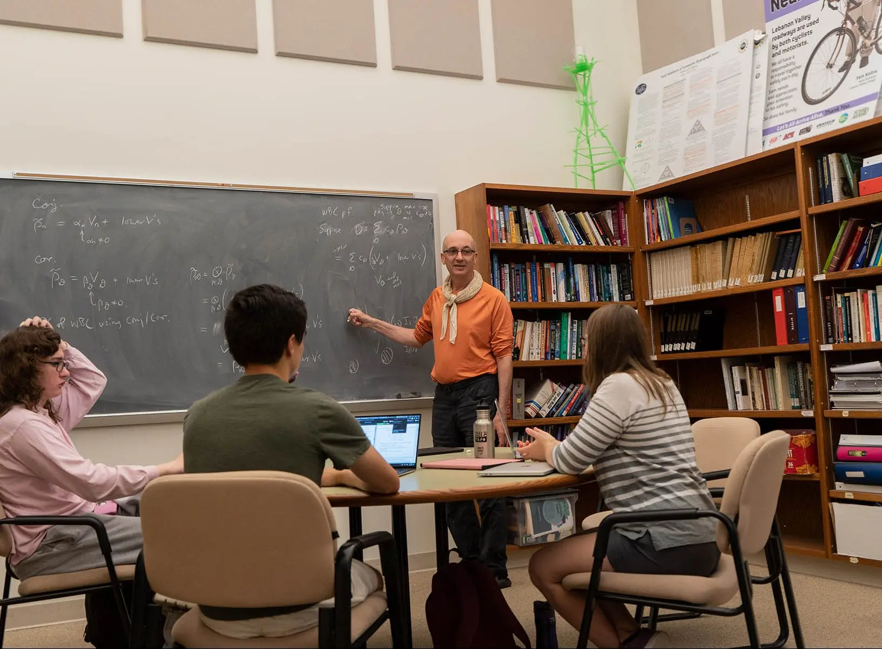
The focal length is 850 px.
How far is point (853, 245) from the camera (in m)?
4.059
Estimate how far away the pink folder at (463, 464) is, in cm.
286.9
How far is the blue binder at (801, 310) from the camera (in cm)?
423.4
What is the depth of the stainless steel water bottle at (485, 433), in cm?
300.8
